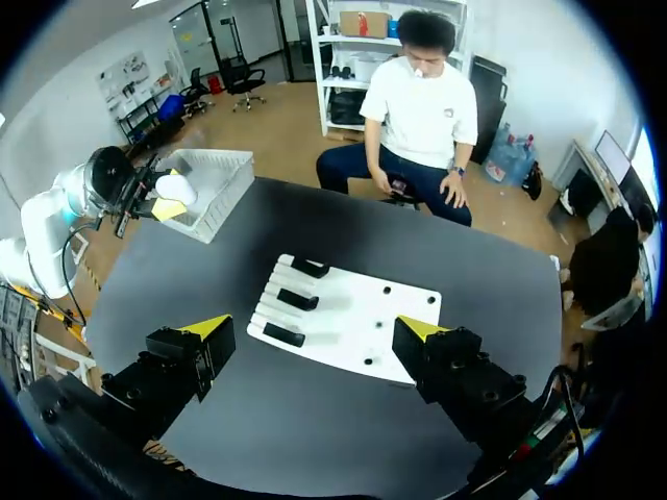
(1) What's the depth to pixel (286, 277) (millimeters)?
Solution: Roughly 380mm from the viewpoint.
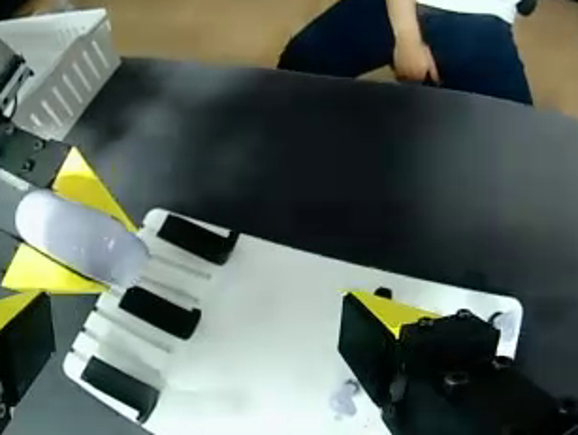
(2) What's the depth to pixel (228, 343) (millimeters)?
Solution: Roughly 259mm from the viewpoint.
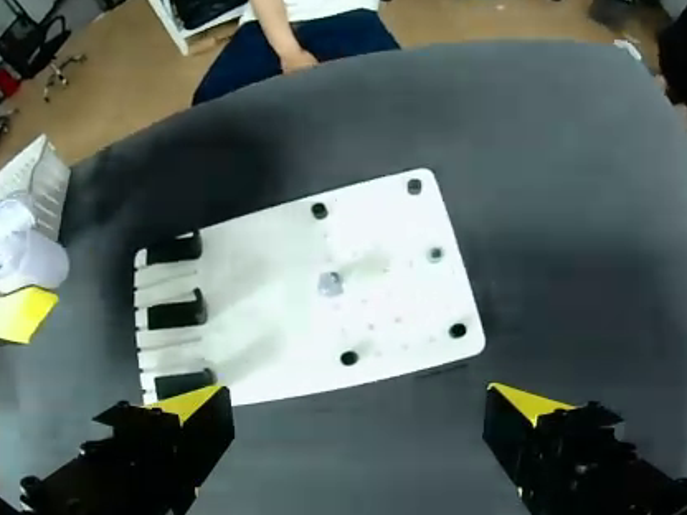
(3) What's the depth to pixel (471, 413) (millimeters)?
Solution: Roughly 228mm from the viewpoint.
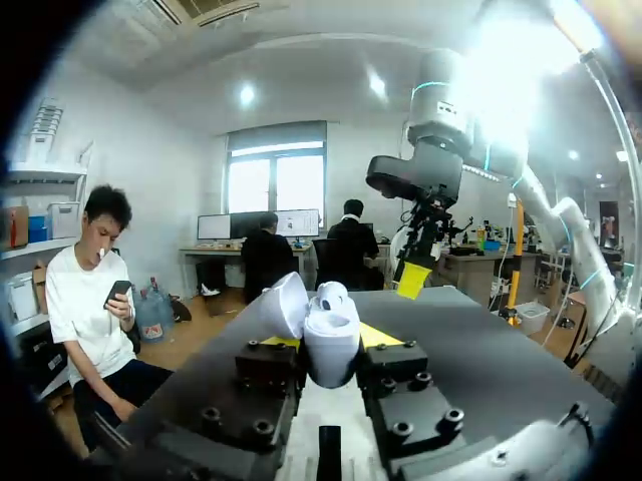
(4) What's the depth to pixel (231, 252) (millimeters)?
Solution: Roughly 2166mm from the viewpoint.
